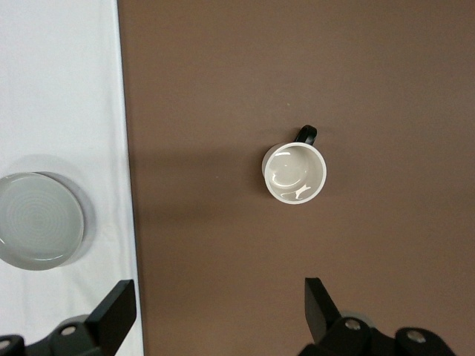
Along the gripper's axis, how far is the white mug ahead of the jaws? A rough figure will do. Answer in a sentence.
The white mug is 36 centimetres ahead.

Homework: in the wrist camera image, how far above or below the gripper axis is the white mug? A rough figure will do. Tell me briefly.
Around 3 centimetres up, I think.

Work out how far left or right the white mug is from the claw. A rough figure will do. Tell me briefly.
From here, 11 centimetres right.

